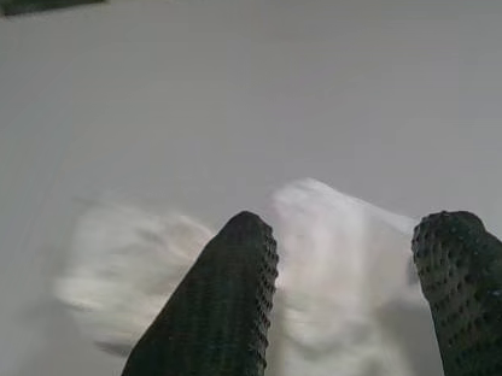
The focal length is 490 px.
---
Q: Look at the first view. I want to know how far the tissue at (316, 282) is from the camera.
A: 4.8 inches.
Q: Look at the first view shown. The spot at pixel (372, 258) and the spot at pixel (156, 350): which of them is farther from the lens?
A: The spot at pixel (372, 258).
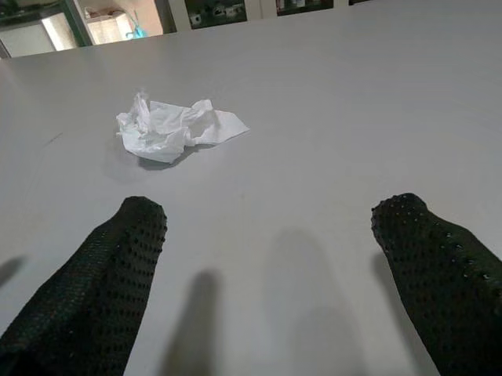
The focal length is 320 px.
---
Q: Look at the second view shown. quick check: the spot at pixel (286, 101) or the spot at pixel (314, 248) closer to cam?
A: The spot at pixel (314, 248).
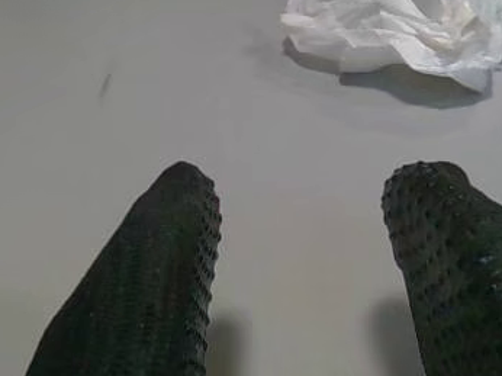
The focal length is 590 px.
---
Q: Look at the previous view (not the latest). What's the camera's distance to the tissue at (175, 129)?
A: 7.9 inches.
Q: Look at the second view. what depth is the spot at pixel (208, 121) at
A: 8.2 inches.
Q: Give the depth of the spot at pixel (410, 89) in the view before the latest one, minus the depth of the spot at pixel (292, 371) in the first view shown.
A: 4.5 inches.
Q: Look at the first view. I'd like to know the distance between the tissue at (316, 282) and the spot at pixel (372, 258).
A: 0.6 inches.
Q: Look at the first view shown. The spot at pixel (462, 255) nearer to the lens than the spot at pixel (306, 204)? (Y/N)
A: Y.
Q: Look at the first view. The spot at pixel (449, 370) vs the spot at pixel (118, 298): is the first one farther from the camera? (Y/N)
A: N.
